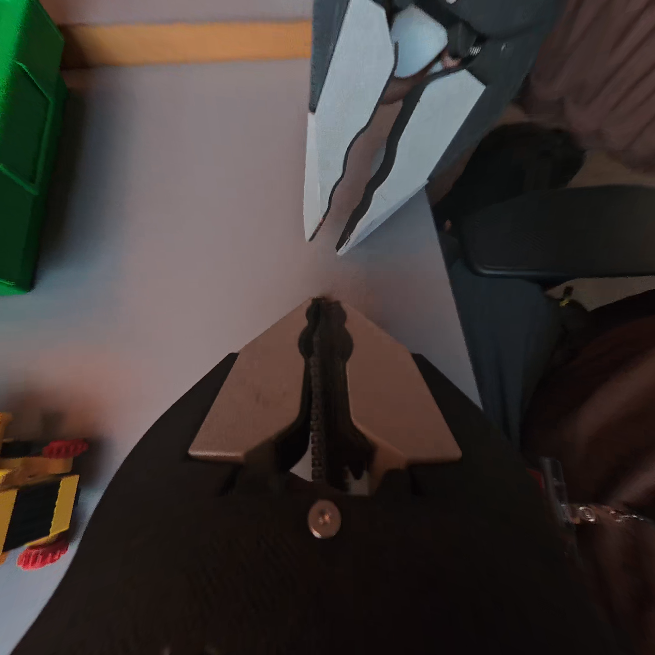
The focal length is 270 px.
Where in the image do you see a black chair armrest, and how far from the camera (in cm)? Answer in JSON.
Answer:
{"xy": [567, 234], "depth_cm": 26.0}

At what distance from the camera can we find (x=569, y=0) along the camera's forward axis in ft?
0.54

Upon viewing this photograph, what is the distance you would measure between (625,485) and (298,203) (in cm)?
32.4

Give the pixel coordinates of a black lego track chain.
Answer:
(320, 425)

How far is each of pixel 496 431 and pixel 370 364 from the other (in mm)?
38

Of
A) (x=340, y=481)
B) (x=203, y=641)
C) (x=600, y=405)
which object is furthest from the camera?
(x=600, y=405)

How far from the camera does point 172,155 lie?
215 millimetres

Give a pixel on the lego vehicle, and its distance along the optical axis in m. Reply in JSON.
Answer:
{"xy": [32, 496], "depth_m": 0.123}

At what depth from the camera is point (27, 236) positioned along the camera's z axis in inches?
6.97

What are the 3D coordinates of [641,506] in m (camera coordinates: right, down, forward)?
(0.223, 0.127, 0.195)

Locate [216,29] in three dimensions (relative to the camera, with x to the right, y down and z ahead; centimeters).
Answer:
(-9.0, -24.0, 22.1)

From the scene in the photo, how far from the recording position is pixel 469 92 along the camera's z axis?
122mm

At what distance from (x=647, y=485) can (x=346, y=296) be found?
9.98 inches

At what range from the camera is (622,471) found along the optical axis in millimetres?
209

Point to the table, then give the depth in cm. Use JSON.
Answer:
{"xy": [177, 212], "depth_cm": 20.2}

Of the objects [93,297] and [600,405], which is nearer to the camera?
[93,297]

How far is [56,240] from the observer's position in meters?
0.19

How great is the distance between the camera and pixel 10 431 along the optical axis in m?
0.16

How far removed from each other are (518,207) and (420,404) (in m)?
0.28

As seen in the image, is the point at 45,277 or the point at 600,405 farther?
the point at 600,405

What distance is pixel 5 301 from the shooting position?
179mm
